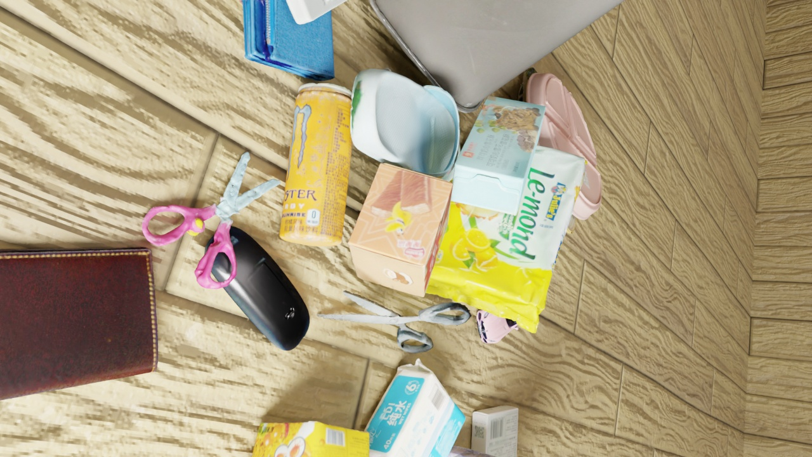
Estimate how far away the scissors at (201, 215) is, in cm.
48.8
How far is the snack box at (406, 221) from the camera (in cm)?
59.3
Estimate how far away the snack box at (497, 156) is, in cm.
67.1
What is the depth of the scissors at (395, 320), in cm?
62.3
